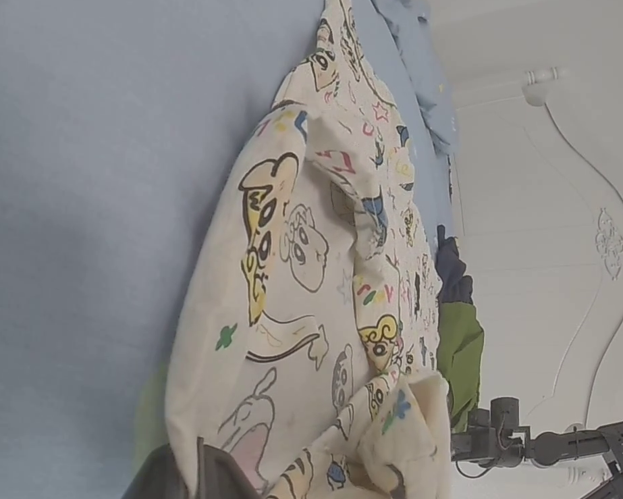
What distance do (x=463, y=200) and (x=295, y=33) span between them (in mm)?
1274

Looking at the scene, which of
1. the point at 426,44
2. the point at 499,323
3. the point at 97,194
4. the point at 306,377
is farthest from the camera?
the point at 499,323

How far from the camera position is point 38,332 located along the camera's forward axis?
0.182 feet

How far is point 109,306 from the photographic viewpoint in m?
0.073

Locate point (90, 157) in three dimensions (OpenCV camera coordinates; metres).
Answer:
(-0.051, -0.023, 0.071)

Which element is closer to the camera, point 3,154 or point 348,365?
point 3,154

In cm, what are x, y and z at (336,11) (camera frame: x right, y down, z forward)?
(3.3, -20.1, 27.6)

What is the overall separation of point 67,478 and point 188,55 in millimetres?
133

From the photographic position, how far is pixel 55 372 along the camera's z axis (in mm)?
58

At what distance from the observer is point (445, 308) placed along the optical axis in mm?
685

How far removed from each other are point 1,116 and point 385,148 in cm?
28.8

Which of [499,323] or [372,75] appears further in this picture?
[499,323]

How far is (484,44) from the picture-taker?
1584mm

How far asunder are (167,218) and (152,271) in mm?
16

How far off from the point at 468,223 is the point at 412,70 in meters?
0.724

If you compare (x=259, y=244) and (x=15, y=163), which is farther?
(x=259, y=244)

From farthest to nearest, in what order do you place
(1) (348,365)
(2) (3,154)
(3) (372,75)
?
(3) (372,75) → (1) (348,365) → (2) (3,154)

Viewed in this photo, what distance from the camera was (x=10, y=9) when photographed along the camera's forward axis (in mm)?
51

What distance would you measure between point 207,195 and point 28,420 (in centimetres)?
8.2

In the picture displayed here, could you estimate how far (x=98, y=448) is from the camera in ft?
0.213

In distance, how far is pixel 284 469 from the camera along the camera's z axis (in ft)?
0.429

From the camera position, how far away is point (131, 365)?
76mm

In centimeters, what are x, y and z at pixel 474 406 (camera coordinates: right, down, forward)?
(38.2, 33.5, 75.0)
